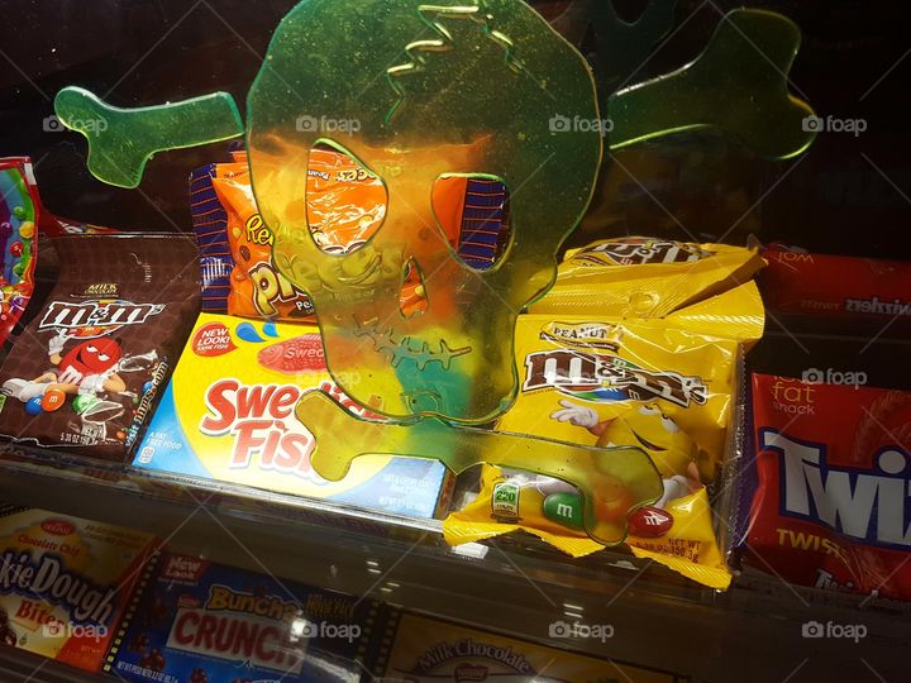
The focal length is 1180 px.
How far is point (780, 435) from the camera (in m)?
0.524
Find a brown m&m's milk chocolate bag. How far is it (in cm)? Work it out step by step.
Location: (96, 343)
Edge pixels: (30, 442), (172, 234)
Size in the image = sqrt((172 - 30)^2 + (442 - 234)^2) = 252 px
True size ≈ 14.2 cm
Depth = focal length * true size / size in the image = 1180 * 14.2 / 252 = 66.5 cm
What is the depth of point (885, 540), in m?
0.488
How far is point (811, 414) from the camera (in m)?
0.527
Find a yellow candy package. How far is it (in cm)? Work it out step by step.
Location: (625, 411)
Edge pixels: (458, 543), (754, 285)
Size in the image = sqrt((754 - 458)^2 + (543 - 285)^2) = 393 px
True size ≈ 18.7 cm
Depth = focal length * true size / size in the image = 1180 * 18.7 / 393 = 56.1 cm
